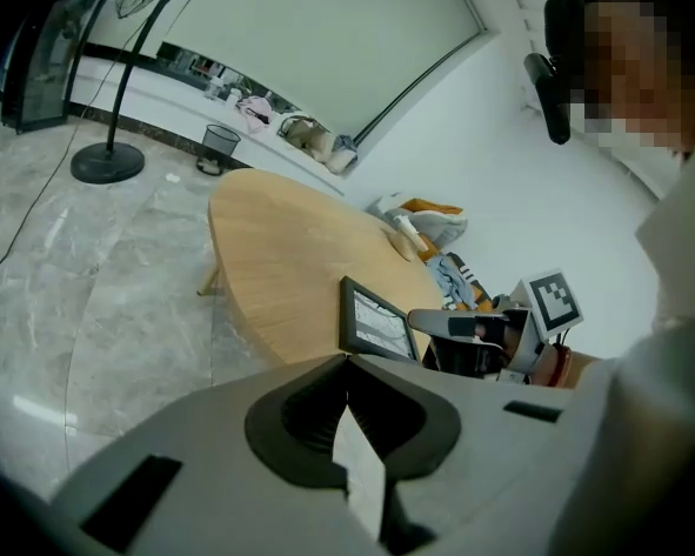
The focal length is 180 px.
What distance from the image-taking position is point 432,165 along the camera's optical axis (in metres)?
1.429

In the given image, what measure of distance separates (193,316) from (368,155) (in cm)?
149.0

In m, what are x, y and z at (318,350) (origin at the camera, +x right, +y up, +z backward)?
(-0.027, -0.068, -0.158)

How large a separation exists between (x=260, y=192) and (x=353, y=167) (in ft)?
4.273

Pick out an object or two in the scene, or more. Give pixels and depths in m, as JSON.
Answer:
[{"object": "bin", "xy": [218, 148], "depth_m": 0.756}]

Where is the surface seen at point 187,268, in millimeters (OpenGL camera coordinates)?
(-544, 28, -479)

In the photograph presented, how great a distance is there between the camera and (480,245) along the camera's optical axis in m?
1.432

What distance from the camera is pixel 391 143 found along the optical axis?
3.894 feet

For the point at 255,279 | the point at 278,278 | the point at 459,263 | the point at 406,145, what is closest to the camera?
the point at 255,279

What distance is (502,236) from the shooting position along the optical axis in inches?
50.90

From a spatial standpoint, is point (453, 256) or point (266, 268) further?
point (453, 256)

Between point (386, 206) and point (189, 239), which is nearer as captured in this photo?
point (189, 239)

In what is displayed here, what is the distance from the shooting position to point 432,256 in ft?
4.410

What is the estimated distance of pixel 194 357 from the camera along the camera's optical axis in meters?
0.364

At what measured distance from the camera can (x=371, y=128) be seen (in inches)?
48.02

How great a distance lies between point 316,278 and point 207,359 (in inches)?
17.40

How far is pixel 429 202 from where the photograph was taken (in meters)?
1.219

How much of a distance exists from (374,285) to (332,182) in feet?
4.233
